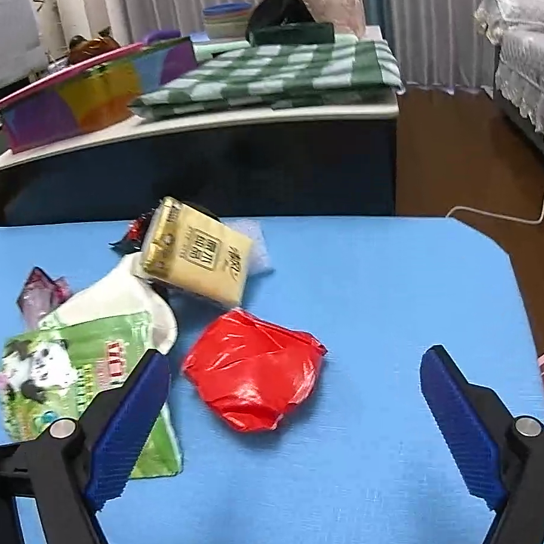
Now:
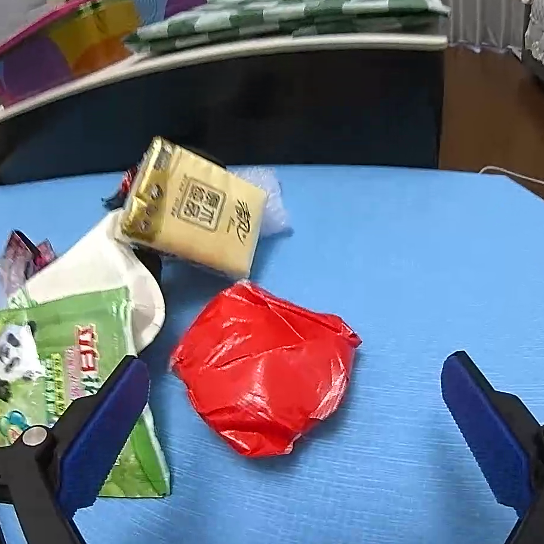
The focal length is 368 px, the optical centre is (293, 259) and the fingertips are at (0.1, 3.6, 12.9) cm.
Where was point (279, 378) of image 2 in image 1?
[265, 374]
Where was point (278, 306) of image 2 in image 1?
[264, 326]
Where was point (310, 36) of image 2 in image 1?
[287, 109]
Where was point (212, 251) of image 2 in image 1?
[212, 285]
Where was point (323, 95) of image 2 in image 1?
[298, 158]
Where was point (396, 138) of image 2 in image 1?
[359, 192]
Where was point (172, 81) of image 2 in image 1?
[170, 142]
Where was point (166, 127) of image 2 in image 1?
[163, 180]
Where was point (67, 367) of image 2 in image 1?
[98, 374]
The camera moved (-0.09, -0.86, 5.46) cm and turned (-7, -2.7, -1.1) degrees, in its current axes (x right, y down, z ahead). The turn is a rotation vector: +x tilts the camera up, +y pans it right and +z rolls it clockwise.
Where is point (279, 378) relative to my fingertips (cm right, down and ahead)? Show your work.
Same point in image 1: (265, 374)
Lens distortion: small
With the camera's turn undone = (265, 374) rotated by (7, 2.7, 1.1) degrees = (281, 326)
Shift in y = 326 - 378 = -52 px
Pixels from centre = 326 - 259 = 67 px
Depth = (focal length * move down - pixels from centre * move ahead) / shift = (368 * (-0.86) - 67 * 5.46) / (-52) = (-316.48 - 365.82) / (-52) = -682.3 / (-52) = 13.1 cm
Right of the camera ~ -0.5 cm
Down from the camera ~ 4.4 cm
Offset = (right, down, depth) - fingertips = (-0.5, 4.4, 13.1) - (0.1, 3.6, 12.9) = (-0.6, 0.8, 0.2) cm
Between the fingers? yes
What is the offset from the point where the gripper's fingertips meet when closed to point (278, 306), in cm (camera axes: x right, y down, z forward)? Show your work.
Same point in image 1: (264, 326)
Lens distortion: small
With the camera's turn undone = (264, 326) rotated by (7, 2.7, 1.1) degrees = (281, 280)
Shift in y = 280 - 306 = -26 px
Pixels from centre = 280 - 259 = 21 px
Depth = (focal length * move down - pixels from centre * move ahead) / shift = (368 * (-0.86) - 21 * 5.46) / (-26) = (-316.48 - 114.66) / (-26) = -431.14 / (-26) = 16.6 cm
Right of the camera = (x - centre x) * depth / focal length = (278 - 293) * 16.6 / 368 = -0.7 cm
Down from the camera = (y - centre y) * depth / focal length = (306 - 259) * 16.6 / 368 = 2.1 cm
Offset = (right, down, depth) - fingertips = (-0.7, 2.1, 16.6) - (0.1, 3.6, 12.9) = (-0.8, -1.5, 3.7) cm
Between the fingers? no
